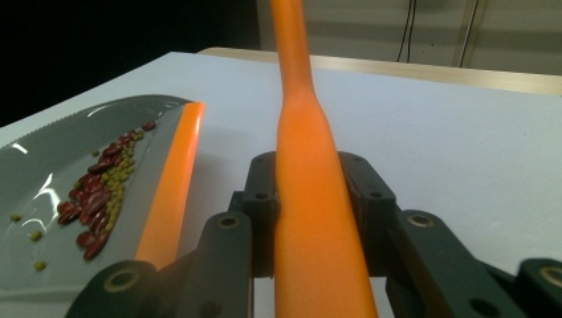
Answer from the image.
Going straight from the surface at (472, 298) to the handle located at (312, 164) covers 5.4 centimetres.
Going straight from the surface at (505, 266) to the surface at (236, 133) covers 23.8 centimetres.
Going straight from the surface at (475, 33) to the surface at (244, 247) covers 145.4 centimetres.
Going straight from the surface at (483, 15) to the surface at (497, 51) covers 15.8 centimetres.
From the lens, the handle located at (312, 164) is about 9.2 centimetres away.
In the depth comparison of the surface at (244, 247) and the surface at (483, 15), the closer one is the surface at (244, 247).
